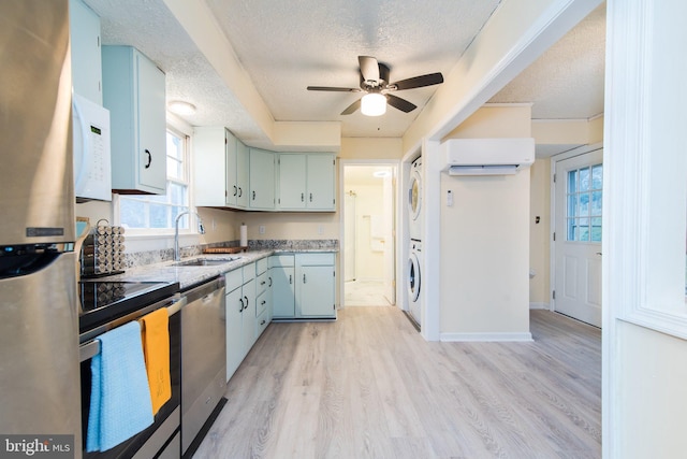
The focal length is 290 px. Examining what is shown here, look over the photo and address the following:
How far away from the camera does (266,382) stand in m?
2.18

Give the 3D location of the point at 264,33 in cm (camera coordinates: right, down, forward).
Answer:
(-53, -131, 194)

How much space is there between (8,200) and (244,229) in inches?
124

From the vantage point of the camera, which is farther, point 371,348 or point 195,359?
point 371,348

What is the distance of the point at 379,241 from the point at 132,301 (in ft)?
19.0

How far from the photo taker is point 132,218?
6.66 feet

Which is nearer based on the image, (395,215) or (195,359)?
(195,359)

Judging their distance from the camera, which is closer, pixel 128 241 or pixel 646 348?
pixel 646 348

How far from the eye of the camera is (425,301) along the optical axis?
2.99 m

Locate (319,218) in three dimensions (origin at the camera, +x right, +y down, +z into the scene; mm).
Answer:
(-341, -152, 4094)

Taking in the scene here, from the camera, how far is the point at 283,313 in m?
3.54

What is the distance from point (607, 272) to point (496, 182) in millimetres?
2106

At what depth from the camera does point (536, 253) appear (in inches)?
161

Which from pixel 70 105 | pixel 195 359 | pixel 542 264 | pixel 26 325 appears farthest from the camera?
pixel 542 264

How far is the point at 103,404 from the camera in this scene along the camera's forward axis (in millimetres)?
861

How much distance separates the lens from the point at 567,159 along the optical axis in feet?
12.4

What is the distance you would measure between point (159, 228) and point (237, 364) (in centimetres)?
125

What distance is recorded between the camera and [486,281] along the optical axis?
9.69ft

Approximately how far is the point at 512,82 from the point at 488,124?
438mm

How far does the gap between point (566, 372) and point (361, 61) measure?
284 centimetres

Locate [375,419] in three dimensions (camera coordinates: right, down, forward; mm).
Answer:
(191, 1144, 1746)

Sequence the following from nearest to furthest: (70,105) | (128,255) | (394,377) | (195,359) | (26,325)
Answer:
(26,325) → (70,105) → (195,359) → (128,255) → (394,377)

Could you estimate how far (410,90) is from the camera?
9.10 ft
